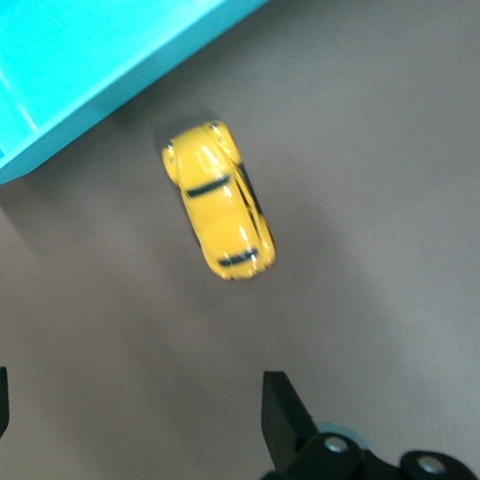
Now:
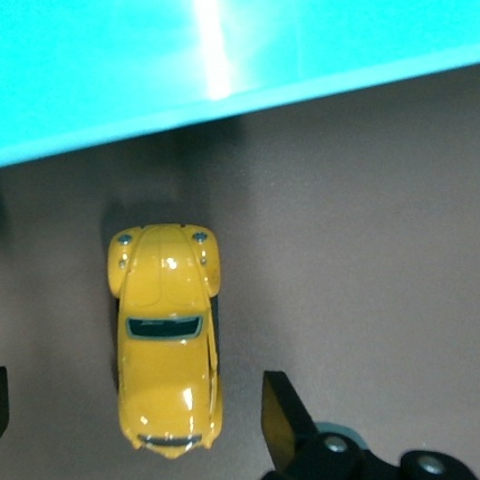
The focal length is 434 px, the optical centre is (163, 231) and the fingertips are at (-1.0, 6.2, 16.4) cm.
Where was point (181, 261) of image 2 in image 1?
[206, 145]
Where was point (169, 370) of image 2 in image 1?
[219, 212]
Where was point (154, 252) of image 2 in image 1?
[188, 145]
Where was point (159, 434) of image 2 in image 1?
[229, 253]
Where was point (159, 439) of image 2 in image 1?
[230, 257]
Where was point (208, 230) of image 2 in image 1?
[218, 121]
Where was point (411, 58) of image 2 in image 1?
out of view
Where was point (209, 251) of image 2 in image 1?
[222, 132]
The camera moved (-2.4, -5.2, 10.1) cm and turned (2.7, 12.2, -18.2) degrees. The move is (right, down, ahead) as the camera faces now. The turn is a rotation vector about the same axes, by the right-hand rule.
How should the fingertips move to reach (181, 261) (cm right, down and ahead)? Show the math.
Match in image 1: (206, 145)
Lens distortion: small
Without the rotation = (206, 145) rotated by (-2.7, -12.2, 18.2) degrees = (136, 169)
Disparity in y = 169 − 261 = -92 px
Pixels from centre = 169 − 231 = -62 px
Depth = (focal length × move down − pixels from centre × move ahead) / disparity = (434 × (-5.2) − (-62) × 10.1) / (-92) = (-2256.8 − (-626.2)) / (-92) = -1630.6 / (-92) = 17.7 cm
Right of the camera = (x − centre x) × depth / focal length = (181 − 163) × 17.7 / 434 = 0.7 cm
Down from the camera = (y − centre y) × depth / focal length = (261 − 231) × 17.7 / 434 = 1.2 cm
Offset = (right, down, depth) − fingertips = (0.7, 1.2, 17.7) − (-1.0, 6.2, 16.4) = (1.7, -5.0, 1.3) cm
Would the fingertips close on that exact spot? no
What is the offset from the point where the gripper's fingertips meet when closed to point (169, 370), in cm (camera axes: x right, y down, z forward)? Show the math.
Match in image 1: (219, 212)
Lens distortion: small
Without the rotation = (219, 212) rotated by (-2.7, -12.2, 18.2) degrees = (128, 236)
Disparity in y = 236 − 370 = -134 px
Pixels from centre = 236 − 231 = 5 px
Depth = (focal length × move down − pixels from centre × move ahead) / disparity = (434 × (-5.2) − 5 × 10.1) / (-134) = (-2256.8 − 50.5) / (-134) = -2307.3 / (-134) = 17.2 cm
Right of the camera = (x − centre x) × depth / focal length = (169 − 163) × 17.2 / 434 = 0.2 cm
Down from the camera = (y − centre y) × depth / focal length = (370 − 231) × 17.2 / 434 = 5.5 cm
Offset = (right, down, depth) − fingertips = (0.2, 5.5, 17.2) − (-1.0, 6.2, 16.4) = (1.2, -0.7, 0.8) cm
Would the fingertips close on that exact spot? maybe
